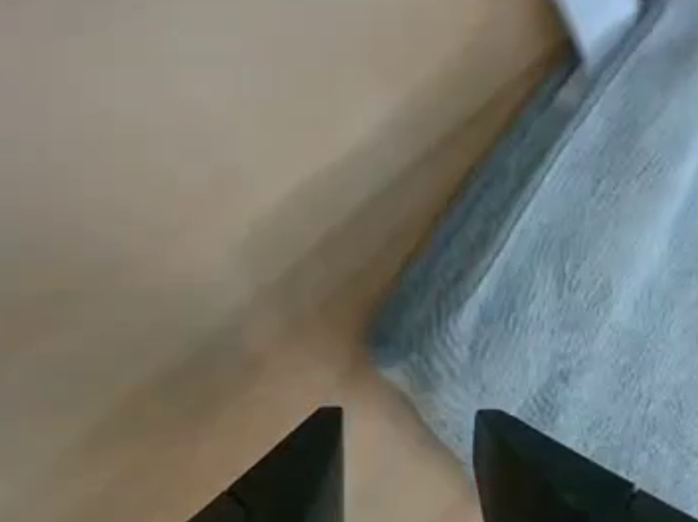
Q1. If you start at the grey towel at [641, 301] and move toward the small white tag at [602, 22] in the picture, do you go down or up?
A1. Up.

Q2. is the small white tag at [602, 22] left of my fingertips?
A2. No.

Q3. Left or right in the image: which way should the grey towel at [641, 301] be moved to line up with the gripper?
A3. Left.

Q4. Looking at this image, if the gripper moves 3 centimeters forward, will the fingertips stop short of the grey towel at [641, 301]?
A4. Yes.

